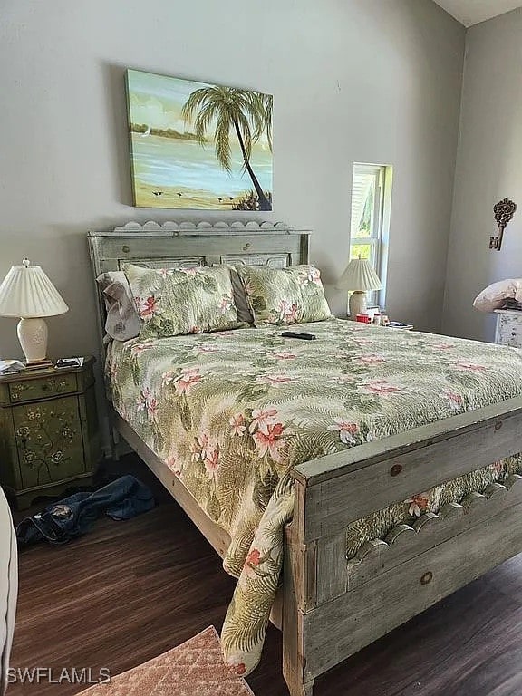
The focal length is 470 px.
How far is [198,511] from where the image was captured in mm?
1731

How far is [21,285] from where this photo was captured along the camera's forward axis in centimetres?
222

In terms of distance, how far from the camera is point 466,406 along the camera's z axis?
150 centimetres

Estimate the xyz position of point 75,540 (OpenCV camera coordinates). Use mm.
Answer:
(-818, 850, 2074)

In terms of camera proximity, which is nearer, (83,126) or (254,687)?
(254,687)

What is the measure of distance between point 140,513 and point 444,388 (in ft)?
5.07

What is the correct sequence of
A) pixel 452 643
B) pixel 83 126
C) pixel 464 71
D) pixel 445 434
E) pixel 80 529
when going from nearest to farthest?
pixel 445 434, pixel 452 643, pixel 80 529, pixel 83 126, pixel 464 71

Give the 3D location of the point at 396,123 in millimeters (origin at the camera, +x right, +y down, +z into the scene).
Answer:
(1076, -1781, 3730)

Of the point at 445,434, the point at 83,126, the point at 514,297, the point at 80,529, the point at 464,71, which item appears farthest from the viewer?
the point at 464,71

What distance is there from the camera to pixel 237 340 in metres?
2.32

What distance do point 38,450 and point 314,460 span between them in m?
1.71

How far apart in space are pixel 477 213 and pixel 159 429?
11.4 feet

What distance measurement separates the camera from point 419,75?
12.3 ft

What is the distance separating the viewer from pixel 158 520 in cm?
222

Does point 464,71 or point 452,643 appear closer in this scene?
point 452,643

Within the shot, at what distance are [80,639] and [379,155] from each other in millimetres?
3624

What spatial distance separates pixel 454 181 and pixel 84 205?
10.6ft

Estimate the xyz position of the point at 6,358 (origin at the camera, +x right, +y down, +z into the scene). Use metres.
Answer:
(-1.36, 0.06, 2.52)

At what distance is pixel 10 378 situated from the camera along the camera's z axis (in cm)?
218

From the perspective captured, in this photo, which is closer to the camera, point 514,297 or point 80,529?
point 80,529

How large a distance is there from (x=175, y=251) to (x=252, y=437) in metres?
1.78

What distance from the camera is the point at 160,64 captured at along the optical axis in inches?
106

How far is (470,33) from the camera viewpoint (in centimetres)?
391
